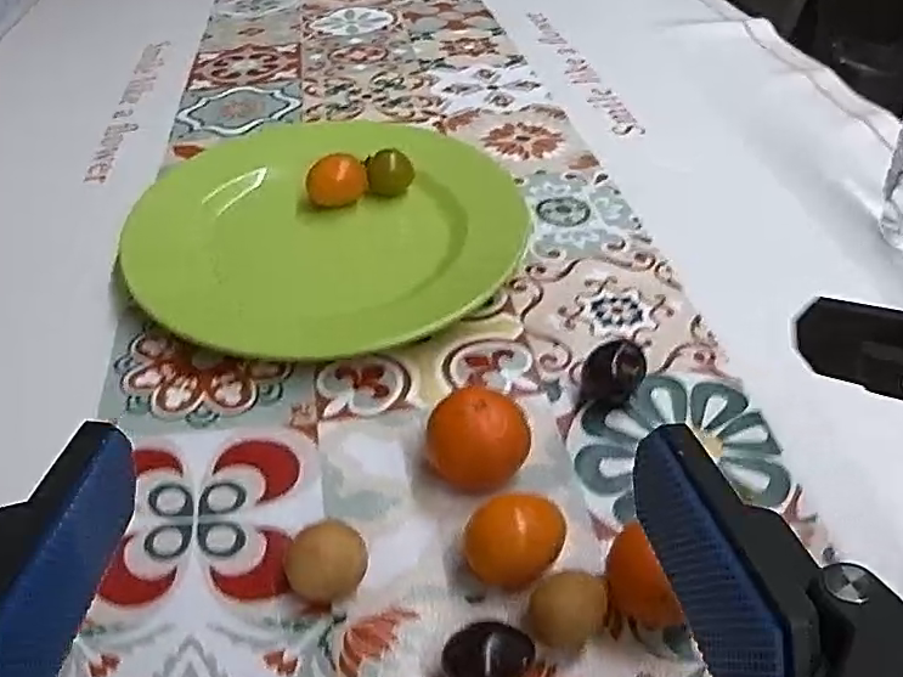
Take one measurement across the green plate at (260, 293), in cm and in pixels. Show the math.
Physical span ~ 21.8 cm
Edges: (119, 241), (531, 241)
Span in the image = 531 - 119 = 412 px
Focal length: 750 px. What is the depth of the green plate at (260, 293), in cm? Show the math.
Depth = focal length * physical span / span in the image = 750 * 21.8 / 412 = 39.7 cm
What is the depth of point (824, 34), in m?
1.916
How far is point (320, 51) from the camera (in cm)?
66.1
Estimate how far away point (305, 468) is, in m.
0.288
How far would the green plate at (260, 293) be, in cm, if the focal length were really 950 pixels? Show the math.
Depth = focal length * physical span / span in the image = 950 * 21.8 / 412 = 50.3 cm
